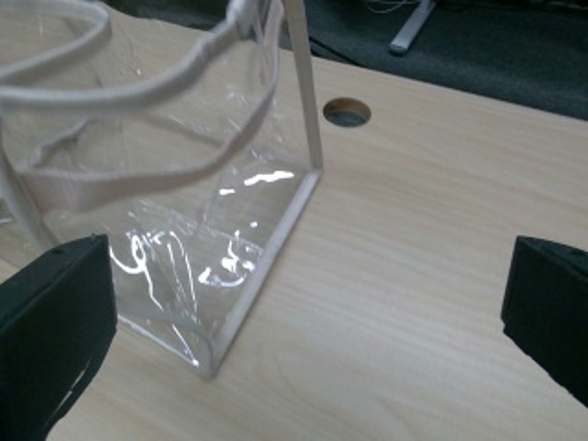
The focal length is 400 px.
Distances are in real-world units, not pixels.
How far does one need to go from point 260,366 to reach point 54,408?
0.692 feet

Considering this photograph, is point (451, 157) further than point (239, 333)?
Yes

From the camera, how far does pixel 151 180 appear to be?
0.34m

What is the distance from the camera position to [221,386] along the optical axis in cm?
25.0

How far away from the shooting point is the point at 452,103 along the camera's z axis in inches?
17.00

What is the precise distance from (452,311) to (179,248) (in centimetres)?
20.8

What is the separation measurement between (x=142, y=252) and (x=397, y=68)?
60.80 inches

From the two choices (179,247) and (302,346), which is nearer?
(302,346)

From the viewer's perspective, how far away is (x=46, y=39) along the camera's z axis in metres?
0.48

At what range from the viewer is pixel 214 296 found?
0.939 feet

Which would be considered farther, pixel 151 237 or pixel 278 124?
pixel 278 124

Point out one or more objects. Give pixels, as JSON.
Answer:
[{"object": "fabric handles", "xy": [113, 98]}]

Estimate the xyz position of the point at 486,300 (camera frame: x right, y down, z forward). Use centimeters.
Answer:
(13.8, 5.8, 29.6)

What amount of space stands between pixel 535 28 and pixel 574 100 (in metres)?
0.53

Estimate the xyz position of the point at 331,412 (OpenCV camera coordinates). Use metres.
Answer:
(0.023, 0.118, 0.245)

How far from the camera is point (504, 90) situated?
1542 mm

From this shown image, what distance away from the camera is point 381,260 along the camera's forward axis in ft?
1.02

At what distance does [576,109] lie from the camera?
1483 millimetres
